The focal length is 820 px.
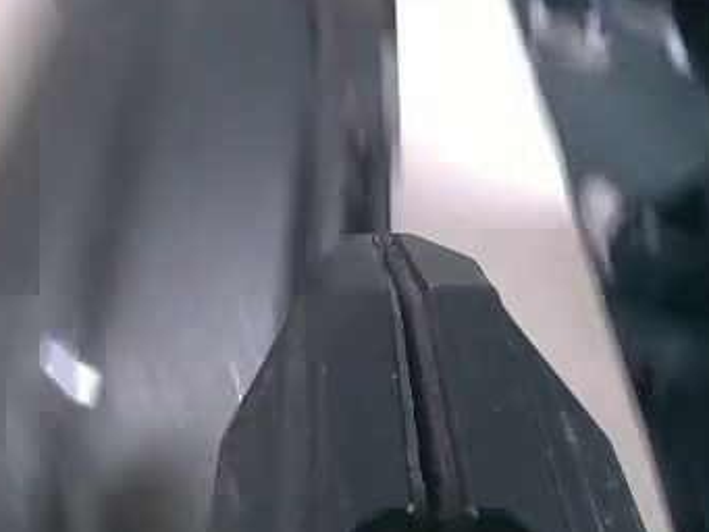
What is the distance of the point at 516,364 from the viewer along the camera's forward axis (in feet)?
0.232

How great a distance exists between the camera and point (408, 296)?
7.5 centimetres

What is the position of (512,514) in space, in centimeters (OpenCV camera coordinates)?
(1.1, 1.7, 6.0)

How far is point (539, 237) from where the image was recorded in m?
0.217

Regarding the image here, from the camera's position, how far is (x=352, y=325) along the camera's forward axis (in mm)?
72

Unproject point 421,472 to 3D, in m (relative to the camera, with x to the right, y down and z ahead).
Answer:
(0.005, 0.015, 0.063)

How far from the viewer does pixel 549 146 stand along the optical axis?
9.57 inches

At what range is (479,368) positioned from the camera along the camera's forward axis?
69 mm

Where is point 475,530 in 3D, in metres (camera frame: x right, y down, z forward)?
(0.008, 0.019, 0.060)

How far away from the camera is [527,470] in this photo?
6.3 centimetres

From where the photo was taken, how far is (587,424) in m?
0.069

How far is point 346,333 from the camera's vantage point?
0.235 ft
